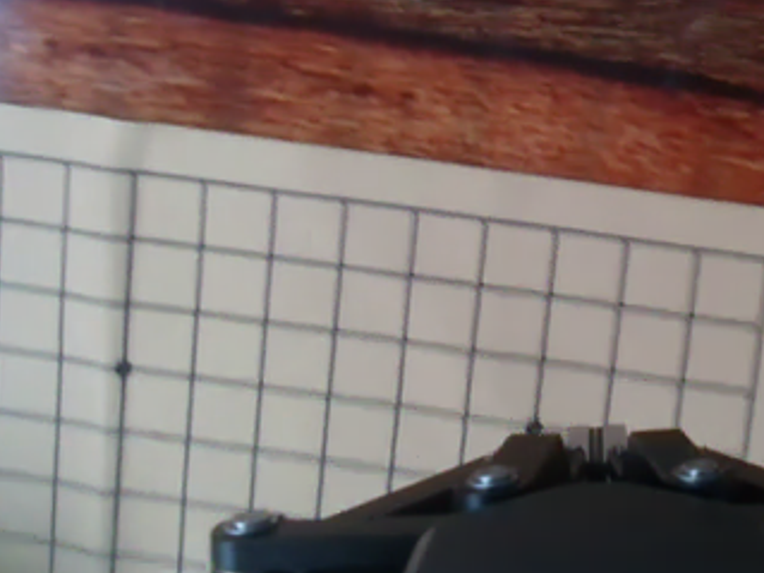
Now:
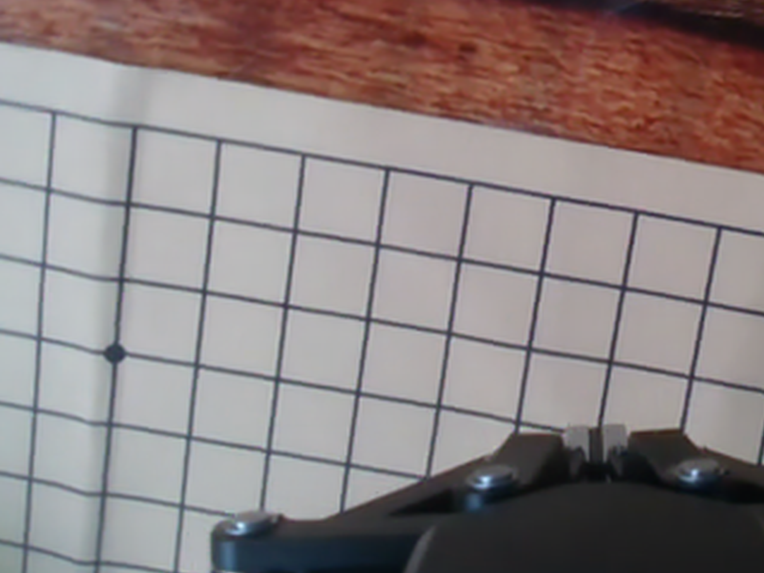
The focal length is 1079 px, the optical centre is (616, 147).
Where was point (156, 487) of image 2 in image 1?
[161, 486]
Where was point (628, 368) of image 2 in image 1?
[558, 364]
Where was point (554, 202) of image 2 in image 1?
[486, 223]
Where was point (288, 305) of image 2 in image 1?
[267, 321]
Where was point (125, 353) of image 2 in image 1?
[132, 368]
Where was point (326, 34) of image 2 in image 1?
[289, 88]
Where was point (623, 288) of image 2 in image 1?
[550, 295]
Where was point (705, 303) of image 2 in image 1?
[619, 305]
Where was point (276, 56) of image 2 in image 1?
[249, 108]
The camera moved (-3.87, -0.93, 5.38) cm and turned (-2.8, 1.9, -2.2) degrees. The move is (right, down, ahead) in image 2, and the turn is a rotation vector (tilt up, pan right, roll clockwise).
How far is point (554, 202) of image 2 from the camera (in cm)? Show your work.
In image 1: (486, 223)
Lens distortion: small
With the camera's turn undone = (486, 223) rotated by (2.8, -1.9, 2.2) degrees = (448, 165)
Disparity in x = 448 - 554 = -106 px
Pixels from centre = 448 - 616 = -168 px
Depth = (focal length * move right - pixels from centre * move ahead) / disparity = (1079 * (-3.87) - (-168) * 5.38) / (-106) = (-4175.73 - (-903.84)) / (-106) = -3271.89 / (-106) = 30.9 cm
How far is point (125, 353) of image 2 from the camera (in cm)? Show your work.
In image 1: (132, 368)
Lens distortion: small
With the camera's turn undone = (132, 368) rotated by (2.8, -1.9, 2.2) degrees = (85, 297)
Disparity in y = 297 - 353 = -56 px
Pixels from centre = 297 - 147 = 150 px
Depth = (focal length * move down - pixels from centre * move ahead) / disparity = (1079 * (-0.93) - 150 * 5.38) / (-56) = (-1003.47 - 807) / (-56) = -1810.47 / (-56) = 32.3 cm
